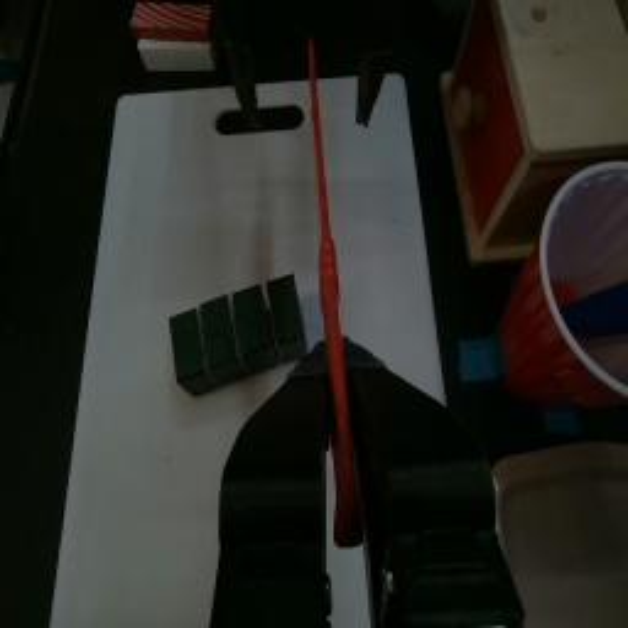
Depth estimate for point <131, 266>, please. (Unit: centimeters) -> Approximately 32.0 centimeters.
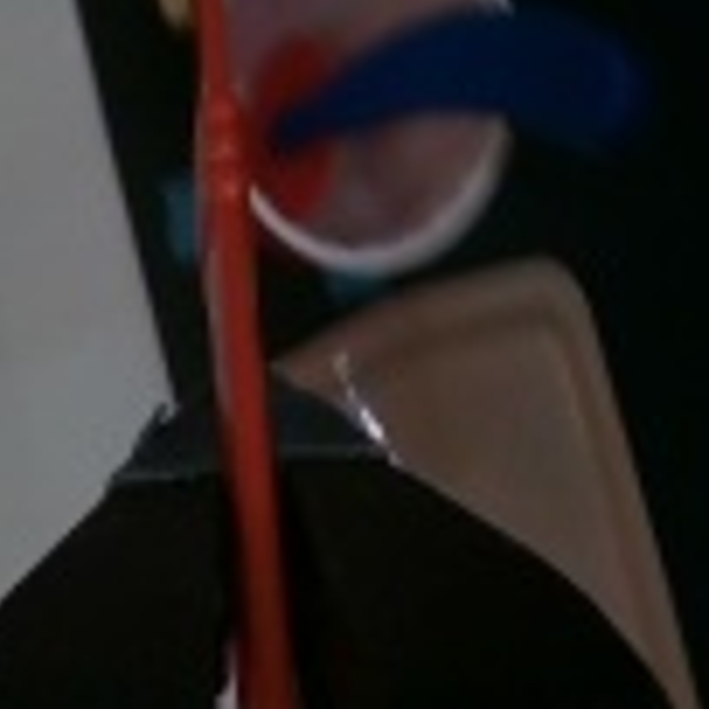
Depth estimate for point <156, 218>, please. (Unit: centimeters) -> Approximately 43.4 centimeters.
